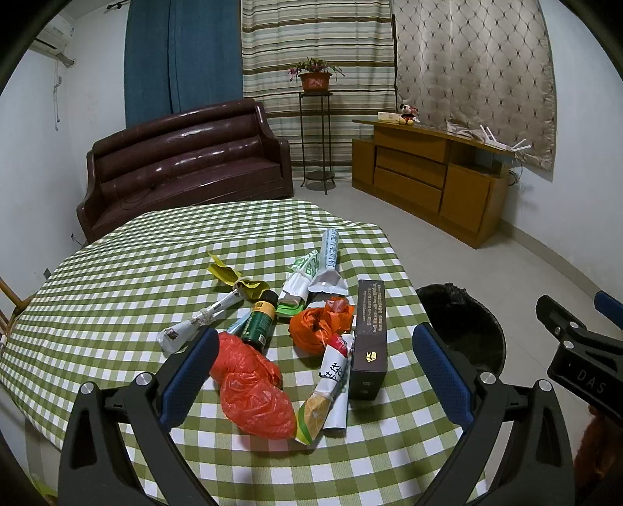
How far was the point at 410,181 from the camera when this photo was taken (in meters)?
1.593

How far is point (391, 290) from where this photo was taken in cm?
25.7

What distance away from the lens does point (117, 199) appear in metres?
1.509

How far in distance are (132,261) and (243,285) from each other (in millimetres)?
258

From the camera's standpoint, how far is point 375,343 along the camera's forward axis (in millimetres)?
147

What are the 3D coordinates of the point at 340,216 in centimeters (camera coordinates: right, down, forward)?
(19.2, -33.5, 173.9)

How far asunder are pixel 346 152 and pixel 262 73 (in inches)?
48.85

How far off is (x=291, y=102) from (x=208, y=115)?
2.732 feet

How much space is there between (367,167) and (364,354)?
6.681 ft

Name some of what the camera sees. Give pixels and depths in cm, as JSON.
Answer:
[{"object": "red plastic bag", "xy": [253, 393], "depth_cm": 13.3}, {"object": "brown sofa", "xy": [187, 164], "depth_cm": 177.0}, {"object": "green checked table", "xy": [136, 273], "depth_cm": 31.3}, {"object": "orange bag", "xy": [321, 325], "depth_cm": 19.3}, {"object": "yellow wrapper", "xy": [234, 276], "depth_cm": 27.5}, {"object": "dark box", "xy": [370, 337], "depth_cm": 15.1}]

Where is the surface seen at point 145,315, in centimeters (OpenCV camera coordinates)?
(-21.0, 6.7, 23.9)

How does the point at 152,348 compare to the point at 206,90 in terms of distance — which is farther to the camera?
the point at 206,90

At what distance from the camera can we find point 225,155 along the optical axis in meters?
1.930

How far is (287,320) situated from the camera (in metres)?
0.236

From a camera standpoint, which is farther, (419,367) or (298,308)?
(298,308)

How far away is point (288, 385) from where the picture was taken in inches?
7.01

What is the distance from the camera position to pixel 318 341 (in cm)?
18.5

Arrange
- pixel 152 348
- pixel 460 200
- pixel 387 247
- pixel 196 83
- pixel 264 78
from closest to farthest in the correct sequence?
pixel 152 348
pixel 387 247
pixel 460 200
pixel 196 83
pixel 264 78
